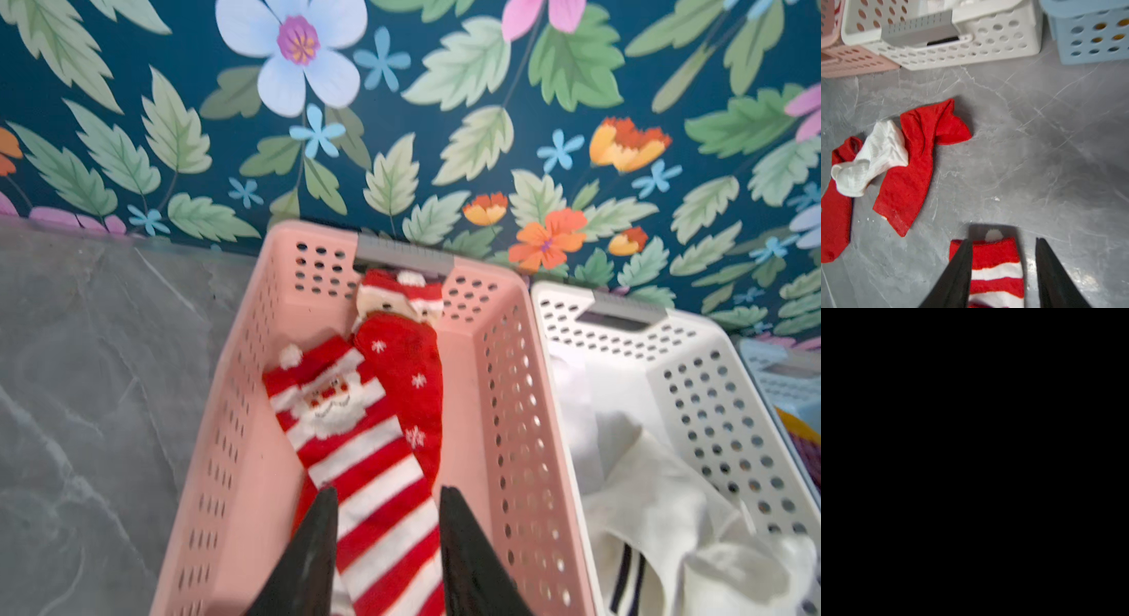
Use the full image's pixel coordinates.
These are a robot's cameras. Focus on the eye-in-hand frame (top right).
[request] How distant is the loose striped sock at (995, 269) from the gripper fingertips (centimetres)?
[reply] 10.0cm
